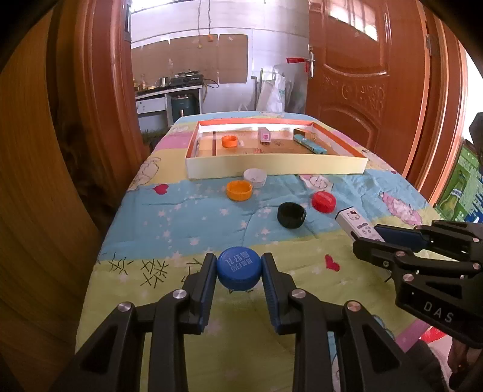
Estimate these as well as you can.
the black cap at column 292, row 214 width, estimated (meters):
0.032
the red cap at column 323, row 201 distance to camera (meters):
0.198
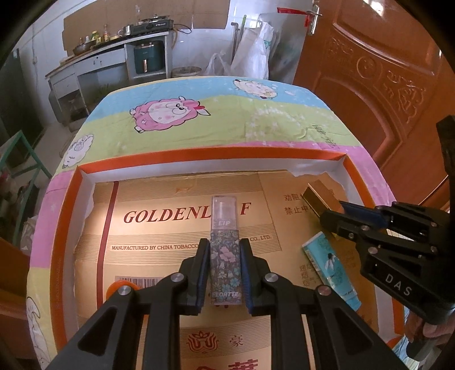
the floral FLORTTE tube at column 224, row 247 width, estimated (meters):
0.018
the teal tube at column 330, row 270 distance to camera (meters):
0.112
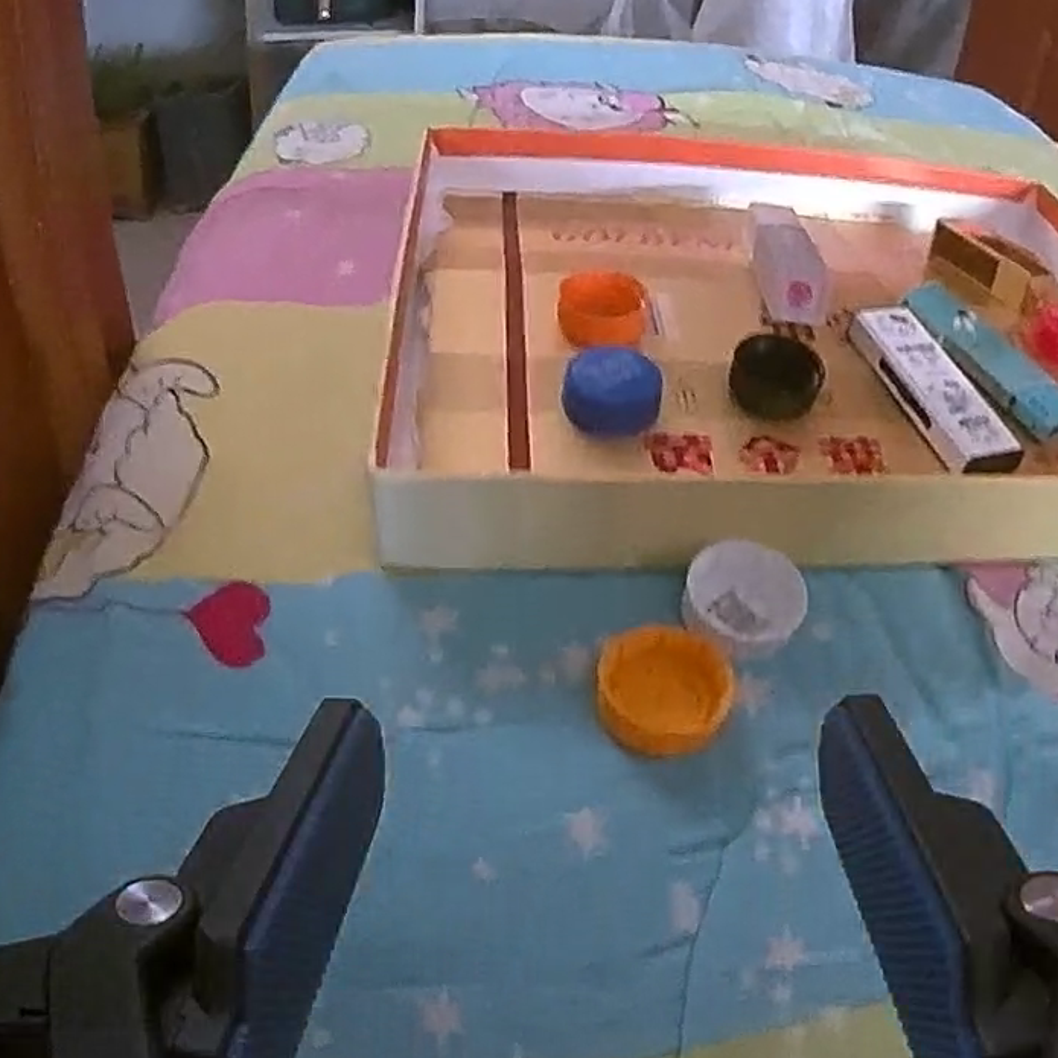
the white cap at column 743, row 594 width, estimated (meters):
0.032
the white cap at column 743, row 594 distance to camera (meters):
0.225
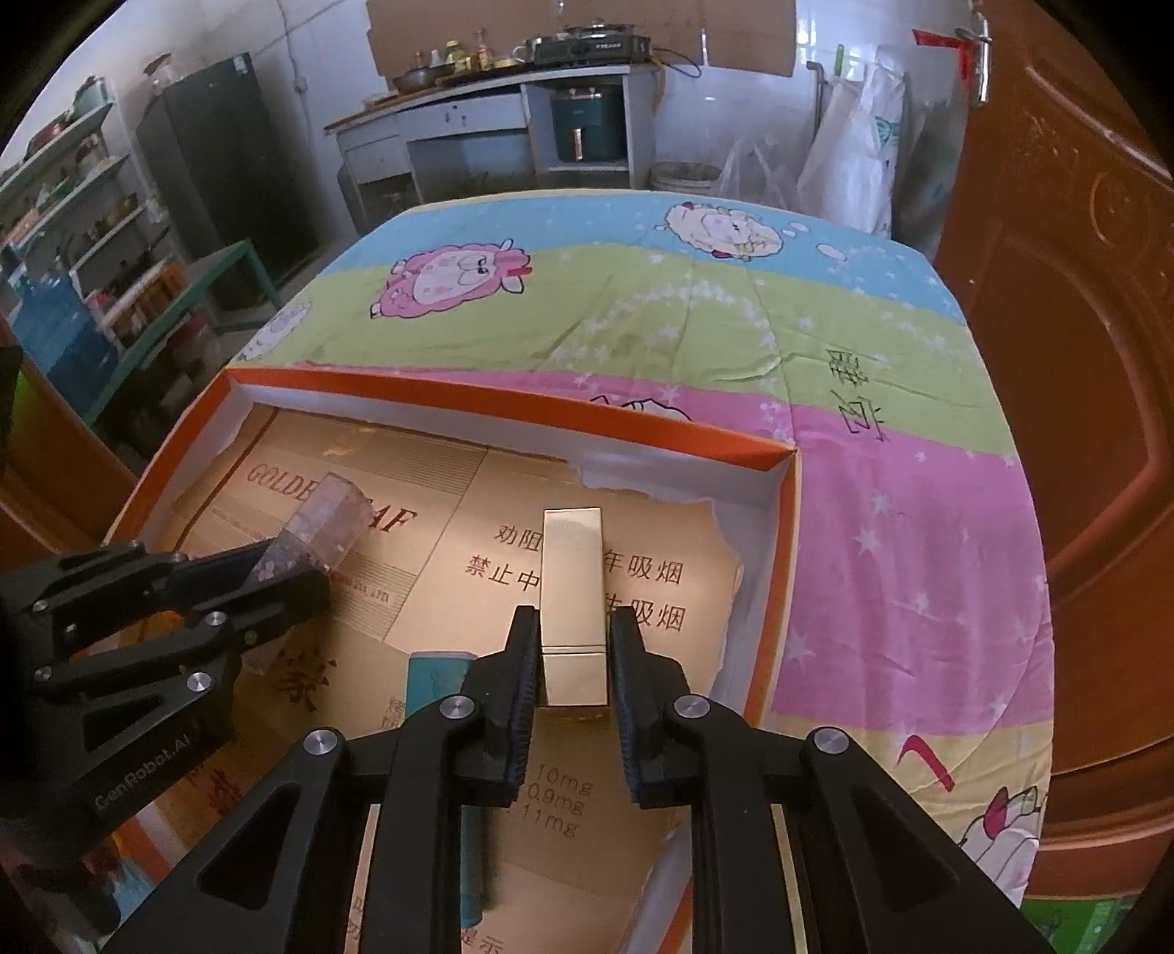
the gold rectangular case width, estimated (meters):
0.018
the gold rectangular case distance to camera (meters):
0.121
